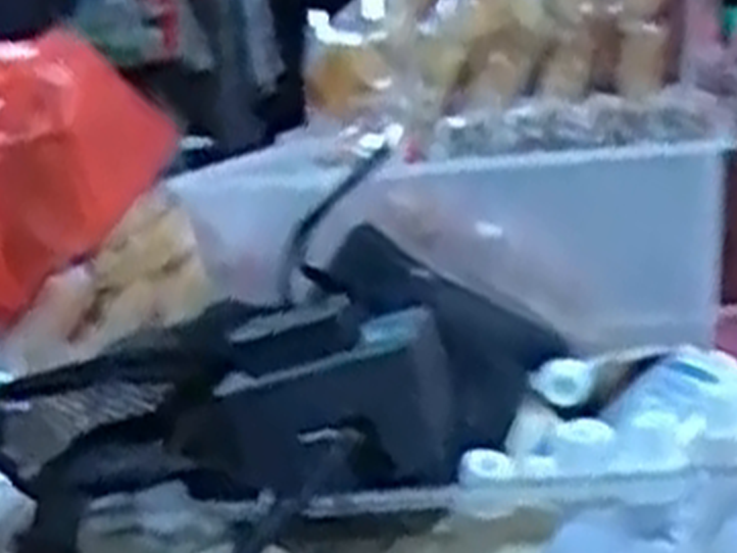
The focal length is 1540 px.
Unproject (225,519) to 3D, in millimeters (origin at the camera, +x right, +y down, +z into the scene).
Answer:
(-47, 79, 502)

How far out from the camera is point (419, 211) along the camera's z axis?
0.853 m

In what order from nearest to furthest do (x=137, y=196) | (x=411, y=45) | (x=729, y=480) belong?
1. (x=729, y=480)
2. (x=137, y=196)
3. (x=411, y=45)

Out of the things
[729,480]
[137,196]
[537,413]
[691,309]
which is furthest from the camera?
[137,196]

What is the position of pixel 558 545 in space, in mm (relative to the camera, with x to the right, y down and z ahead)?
(63, 89, 504)

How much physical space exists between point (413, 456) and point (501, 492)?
6.3 centimetres

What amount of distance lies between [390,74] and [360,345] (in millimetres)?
586

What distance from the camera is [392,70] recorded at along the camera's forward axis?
112.5 cm

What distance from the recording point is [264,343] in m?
0.579

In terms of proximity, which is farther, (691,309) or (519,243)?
(519,243)

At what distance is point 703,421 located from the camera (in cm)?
56.2

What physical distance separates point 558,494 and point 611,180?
0.363 m

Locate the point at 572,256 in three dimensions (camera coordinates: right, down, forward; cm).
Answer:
(11.5, -1.1, 86.6)

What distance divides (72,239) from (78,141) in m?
0.065

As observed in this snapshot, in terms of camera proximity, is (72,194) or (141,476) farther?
(72,194)

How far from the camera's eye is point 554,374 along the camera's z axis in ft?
2.033

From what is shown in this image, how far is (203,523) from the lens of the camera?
50.6 cm

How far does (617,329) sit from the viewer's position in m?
0.816

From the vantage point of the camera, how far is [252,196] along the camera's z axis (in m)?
0.849

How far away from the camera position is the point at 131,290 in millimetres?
872

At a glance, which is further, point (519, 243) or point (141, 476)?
point (519, 243)

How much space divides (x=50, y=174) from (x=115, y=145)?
41mm

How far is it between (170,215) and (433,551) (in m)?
0.372
